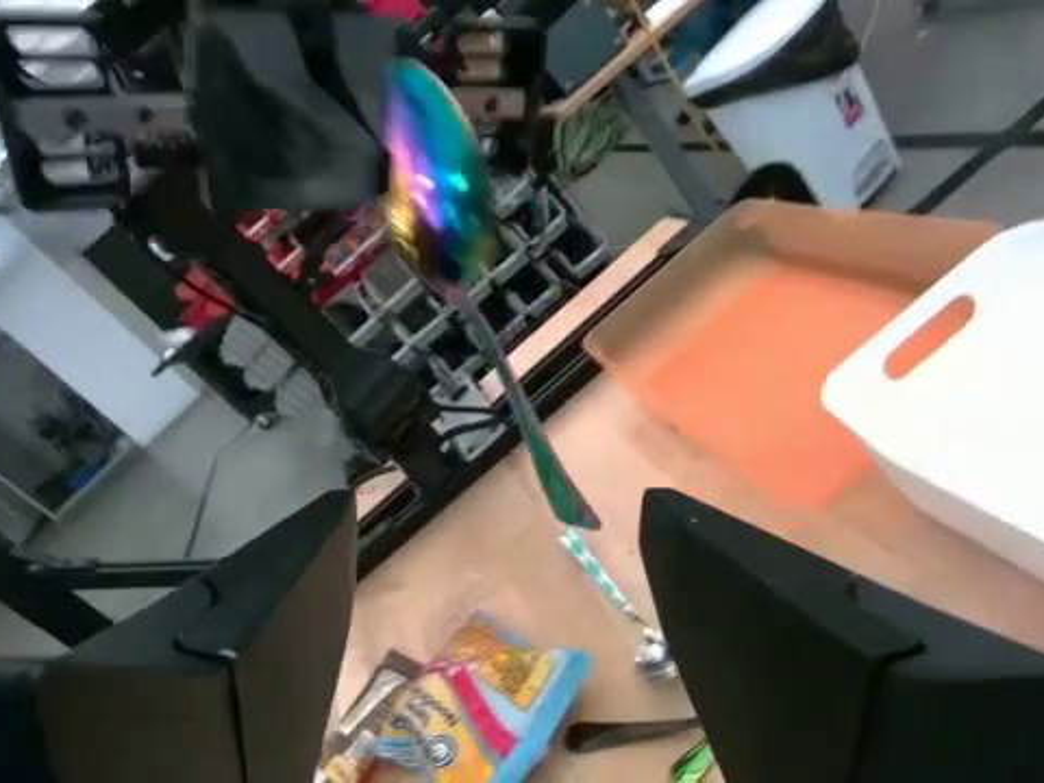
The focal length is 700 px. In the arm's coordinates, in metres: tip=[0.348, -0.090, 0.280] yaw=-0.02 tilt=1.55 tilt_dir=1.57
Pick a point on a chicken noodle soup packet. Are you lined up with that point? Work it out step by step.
Chicken noodle soup packet: at (481, 707)
Going straight down, the gripper lands: below the image
Offset right in the image ≈ -0.162 m
Offset up in the image ≈ 0.224 m
Image right, in the arm's axes = (cos(yaw), sin(yaw)) = (cos(-0.02), sin(-0.02)) = (1.000, -0.020)
Image up, in the arm's axes = (-sin(yaw), cos(yaw)) = (0.020, 1.000)
Move = offset right · image right + offset up · image up = -0.162 · (1.000, -0.020) + 0.224 · (0.020, 1.000) = (-0.158, 0.227) m
Target = tip + move = (0.348, -0.090) + (-0.158, 0.227) = (0.190, 0.137) m
Length of the move = √((-0.158)² + 0.227²) = 0.277 m
Lined up (within 0.02 m)? 0.277 ≥ 0.02, so no
